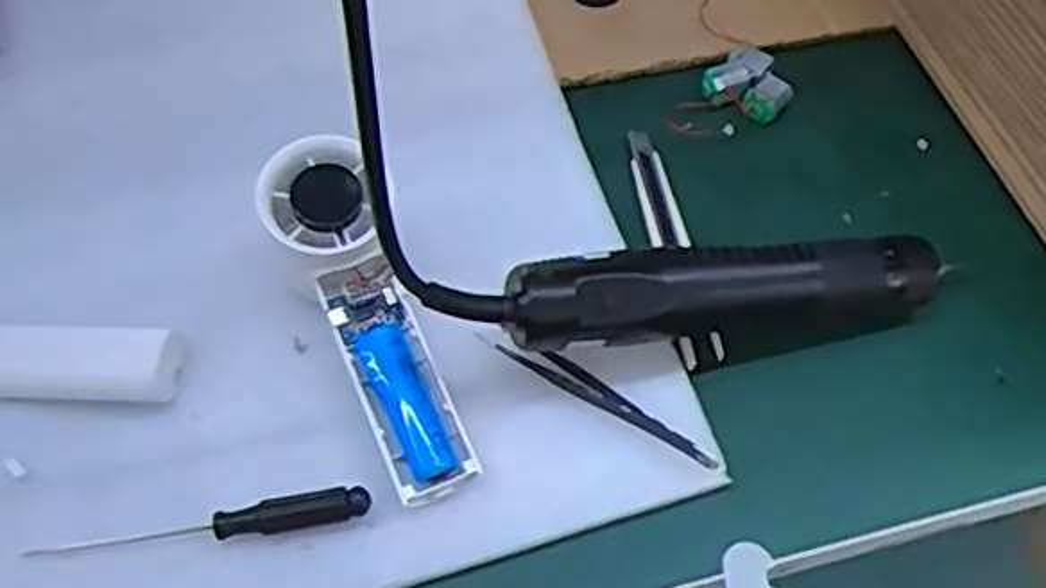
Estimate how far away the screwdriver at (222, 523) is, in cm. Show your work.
Edges: (28, 554), (370, 495)
Real size across the line of sight ≈ 13.8 cm
Size in the image = sqrt((370 - 28)^2 + (554 - 495)^2) = 347 px
Focal length ≈ 1010 px
Depth = focal length * real size / size in the image = 1010 * 13.8 / 347 = 40.2 cm
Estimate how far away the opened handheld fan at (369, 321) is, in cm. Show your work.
Edges: (293, 142), (432, 502)
Real size across the line of sight ≈ 16.3 cm
Size in the image = sqrt((432 - 293)^2 + (502 - 142)^2) = 386 px
Depth = focal length * real size / size in the image = 1010 * 16.3 / 386 = 42.7 cm
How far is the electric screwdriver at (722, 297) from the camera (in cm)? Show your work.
Edges: (511, 308), (942, 263)
Real size across the line of sight ≈ 19.0 cm
Size in the image = sqrt((942 - 511)^2 + (308 - 263)^2) = 433 px
Depth = focal length * real size / size in the image = 1010 * 19.0 / 433 = 44.3 cm
